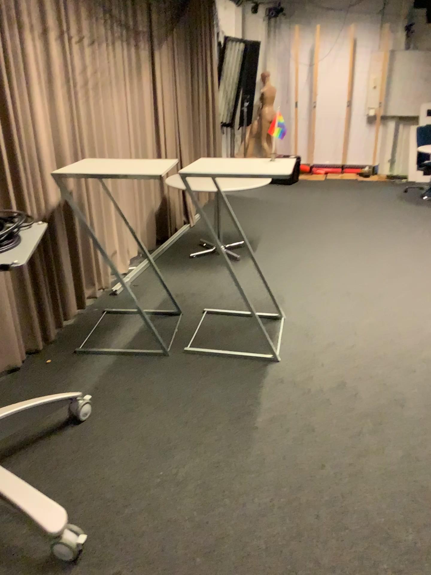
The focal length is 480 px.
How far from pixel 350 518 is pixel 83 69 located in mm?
3080

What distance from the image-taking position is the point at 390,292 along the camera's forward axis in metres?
3.73

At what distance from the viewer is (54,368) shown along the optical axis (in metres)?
2.76

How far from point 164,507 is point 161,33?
4162 millimetres

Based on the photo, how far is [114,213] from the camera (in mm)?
3877

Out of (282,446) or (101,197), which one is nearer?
(282,446)

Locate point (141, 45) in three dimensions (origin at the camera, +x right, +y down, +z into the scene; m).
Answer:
(-0.63, -2.04, 4.11)

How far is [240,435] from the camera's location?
7.27 feet

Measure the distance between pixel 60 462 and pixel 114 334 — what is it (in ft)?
3.76

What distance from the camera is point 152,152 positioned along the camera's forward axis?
461 centimetres

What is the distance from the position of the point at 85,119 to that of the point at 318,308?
2.13 meters

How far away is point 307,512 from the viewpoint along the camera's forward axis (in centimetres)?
182

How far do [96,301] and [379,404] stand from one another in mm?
2167

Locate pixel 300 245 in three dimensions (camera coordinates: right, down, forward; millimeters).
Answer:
(882, -371, 4863)

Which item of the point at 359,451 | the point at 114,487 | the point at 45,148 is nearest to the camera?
the point at 114,487

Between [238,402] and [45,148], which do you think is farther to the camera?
[45,148]

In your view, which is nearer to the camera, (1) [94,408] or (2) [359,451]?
(2) [359,451]

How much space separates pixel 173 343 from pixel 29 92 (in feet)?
5.53

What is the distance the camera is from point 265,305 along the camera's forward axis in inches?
140

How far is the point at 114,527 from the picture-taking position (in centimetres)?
175

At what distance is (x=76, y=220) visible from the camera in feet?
10.7

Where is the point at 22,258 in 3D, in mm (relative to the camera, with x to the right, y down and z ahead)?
(-618, -74, 1532)

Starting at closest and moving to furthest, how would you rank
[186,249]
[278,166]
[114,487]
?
[114,487]
[278,166]
[186,249]
